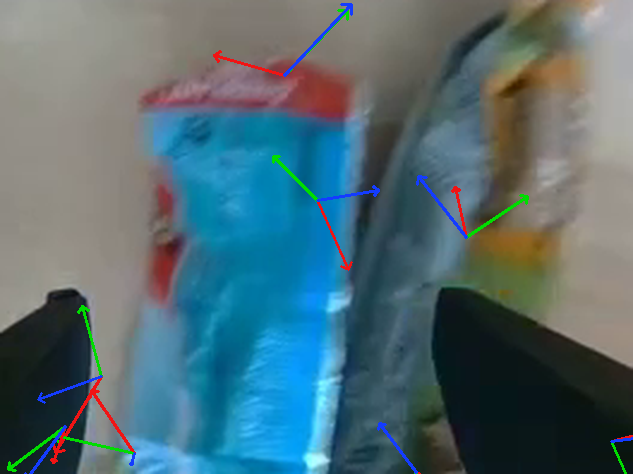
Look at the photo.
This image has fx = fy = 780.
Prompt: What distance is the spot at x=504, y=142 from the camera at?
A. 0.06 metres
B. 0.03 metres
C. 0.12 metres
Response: C

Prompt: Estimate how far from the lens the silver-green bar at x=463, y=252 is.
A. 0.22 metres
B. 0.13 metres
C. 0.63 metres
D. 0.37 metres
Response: B

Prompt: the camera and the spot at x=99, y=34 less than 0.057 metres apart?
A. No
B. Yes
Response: A

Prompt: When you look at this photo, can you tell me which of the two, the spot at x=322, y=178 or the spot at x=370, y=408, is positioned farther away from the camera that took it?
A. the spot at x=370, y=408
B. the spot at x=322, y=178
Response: A

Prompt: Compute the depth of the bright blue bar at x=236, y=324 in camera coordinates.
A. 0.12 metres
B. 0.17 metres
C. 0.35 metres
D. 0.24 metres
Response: A

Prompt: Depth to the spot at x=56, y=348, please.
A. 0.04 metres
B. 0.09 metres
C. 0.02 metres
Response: B

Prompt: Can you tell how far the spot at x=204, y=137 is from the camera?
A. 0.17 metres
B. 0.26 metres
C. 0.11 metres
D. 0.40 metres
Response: C

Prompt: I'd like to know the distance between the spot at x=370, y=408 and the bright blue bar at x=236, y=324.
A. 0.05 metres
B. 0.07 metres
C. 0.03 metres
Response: C

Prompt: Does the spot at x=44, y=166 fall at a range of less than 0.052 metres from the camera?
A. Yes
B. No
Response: B

